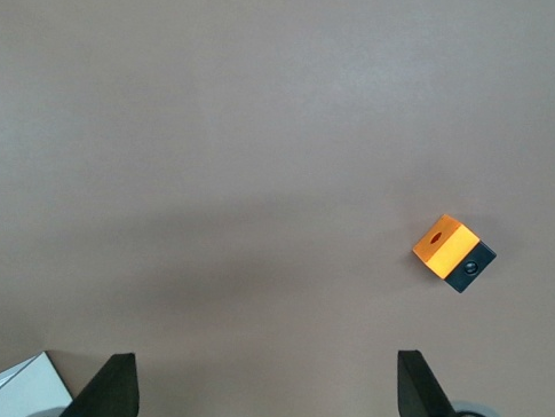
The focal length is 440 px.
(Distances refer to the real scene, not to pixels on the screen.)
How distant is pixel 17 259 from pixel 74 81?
0.280m

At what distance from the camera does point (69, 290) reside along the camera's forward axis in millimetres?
685

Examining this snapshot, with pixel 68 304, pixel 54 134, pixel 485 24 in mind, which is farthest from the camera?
pixel 68 304

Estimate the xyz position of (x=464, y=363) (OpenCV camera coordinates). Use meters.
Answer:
(0.289, 0.240, 0.675)

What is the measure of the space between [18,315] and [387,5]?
710 millimetres

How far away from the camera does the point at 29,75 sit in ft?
2.072

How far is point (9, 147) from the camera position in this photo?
65.2 cm

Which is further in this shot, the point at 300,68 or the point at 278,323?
the point at 278,323

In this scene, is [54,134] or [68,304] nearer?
[54,134]

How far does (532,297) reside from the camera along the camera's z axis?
2.132ft

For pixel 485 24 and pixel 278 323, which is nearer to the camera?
pixel 485 24

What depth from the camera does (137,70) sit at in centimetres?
62.3

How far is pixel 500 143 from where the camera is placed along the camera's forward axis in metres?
0.612

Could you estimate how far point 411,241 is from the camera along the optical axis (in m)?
0.645

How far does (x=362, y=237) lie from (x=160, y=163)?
12.27 inches

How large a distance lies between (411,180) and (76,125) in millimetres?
487

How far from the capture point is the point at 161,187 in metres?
0.651

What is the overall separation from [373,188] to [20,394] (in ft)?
1.848

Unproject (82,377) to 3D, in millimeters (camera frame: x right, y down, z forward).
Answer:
(-304, 264, 709)

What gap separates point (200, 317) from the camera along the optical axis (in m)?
0.682

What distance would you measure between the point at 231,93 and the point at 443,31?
305mm

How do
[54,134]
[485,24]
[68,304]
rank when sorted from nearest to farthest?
[485,24], [54,134], [68,304]

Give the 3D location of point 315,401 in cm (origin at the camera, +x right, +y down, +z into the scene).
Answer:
(6.0, 30.4, 70.1)
